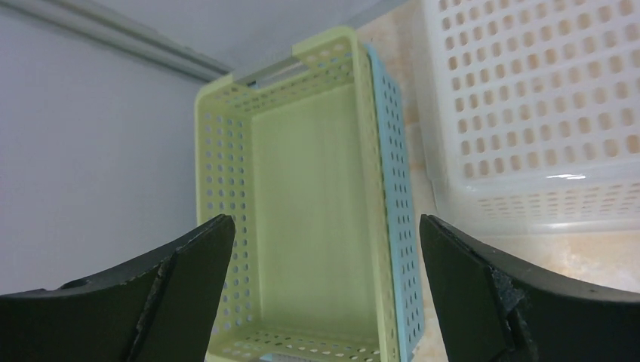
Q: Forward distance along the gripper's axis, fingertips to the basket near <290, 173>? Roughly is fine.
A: 0.18 m forward.
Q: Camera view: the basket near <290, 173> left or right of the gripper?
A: From what I can see, left.
